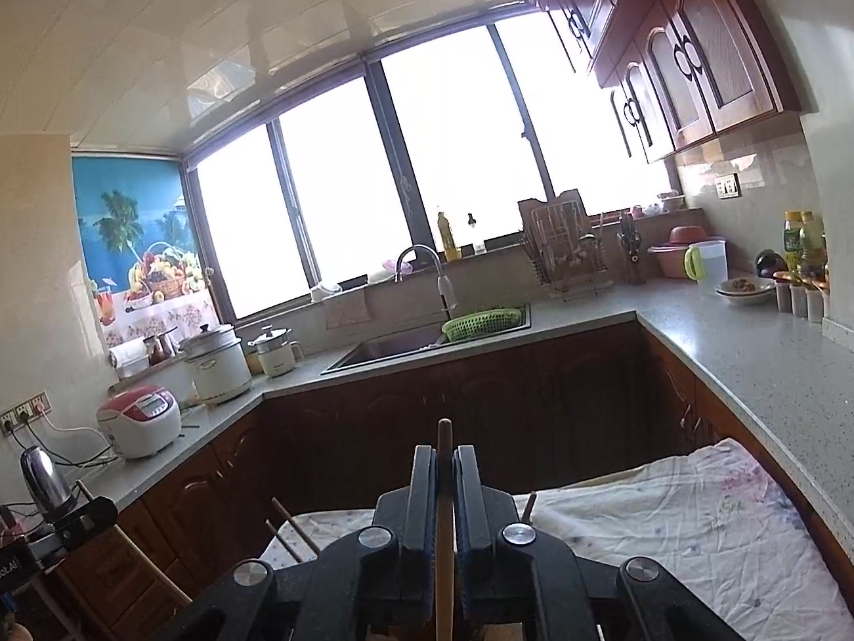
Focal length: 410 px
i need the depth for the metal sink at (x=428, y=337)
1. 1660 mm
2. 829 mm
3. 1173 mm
1
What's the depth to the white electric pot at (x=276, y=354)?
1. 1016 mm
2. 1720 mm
2
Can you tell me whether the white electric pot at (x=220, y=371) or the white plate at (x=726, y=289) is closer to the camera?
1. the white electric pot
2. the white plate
2
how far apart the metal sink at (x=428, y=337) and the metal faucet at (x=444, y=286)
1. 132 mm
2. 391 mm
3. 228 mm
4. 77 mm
3
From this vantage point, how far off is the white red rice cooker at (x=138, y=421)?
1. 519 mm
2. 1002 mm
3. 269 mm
2
